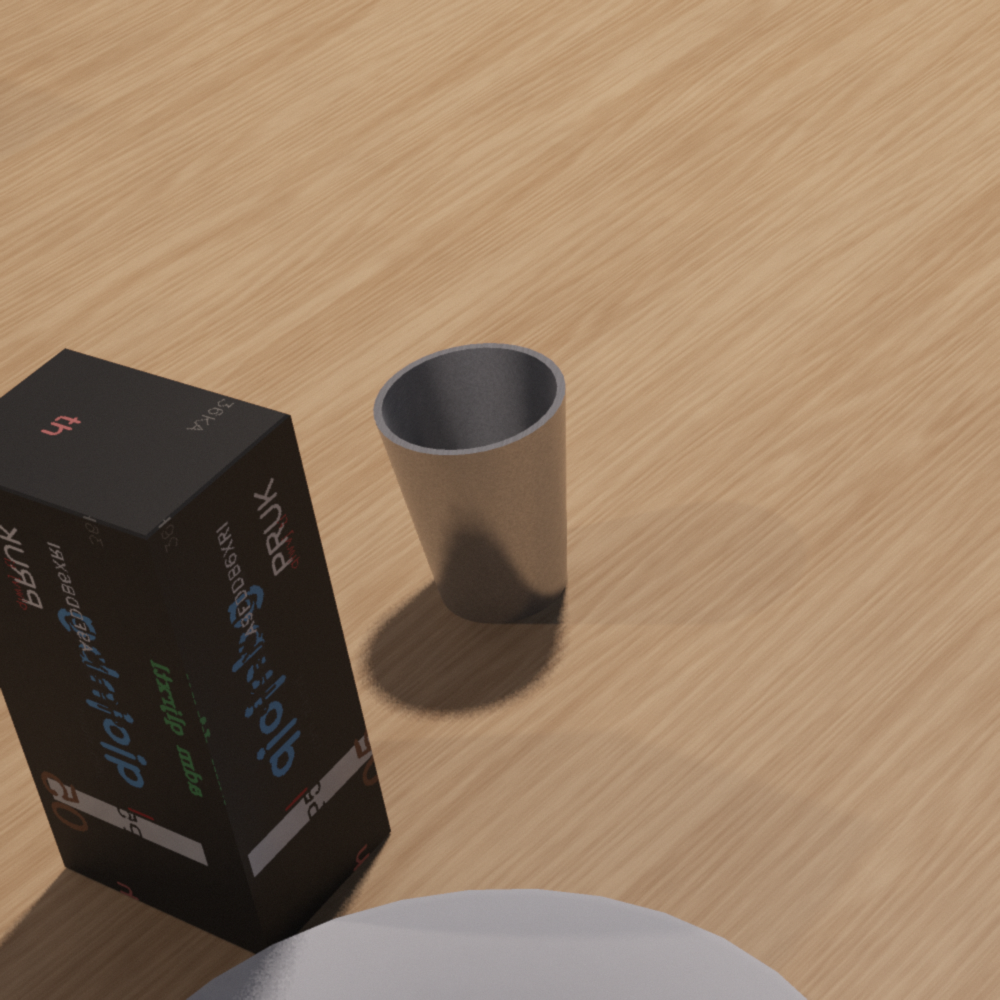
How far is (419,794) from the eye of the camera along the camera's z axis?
0.807 m

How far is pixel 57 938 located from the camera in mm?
777

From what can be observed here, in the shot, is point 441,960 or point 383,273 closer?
point 441,960

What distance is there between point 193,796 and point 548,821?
0.421ft

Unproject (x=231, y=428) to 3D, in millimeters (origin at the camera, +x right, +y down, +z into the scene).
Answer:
(-78, -21, 690)

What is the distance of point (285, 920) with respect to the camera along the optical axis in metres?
0.755

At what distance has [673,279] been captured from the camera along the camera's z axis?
3.429 feet

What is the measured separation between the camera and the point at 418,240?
1.105m

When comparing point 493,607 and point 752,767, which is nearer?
point 752,767

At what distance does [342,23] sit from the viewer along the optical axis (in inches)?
51.40

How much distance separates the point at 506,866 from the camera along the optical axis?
77.3cm

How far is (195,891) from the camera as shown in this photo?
0.757 meters

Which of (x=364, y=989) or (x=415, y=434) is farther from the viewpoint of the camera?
(x=415, y=434)

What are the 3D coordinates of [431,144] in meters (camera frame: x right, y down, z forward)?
(-0.034, -0.176, 1.178)

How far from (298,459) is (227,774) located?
0.097 metres

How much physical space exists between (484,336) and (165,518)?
0.389 meters
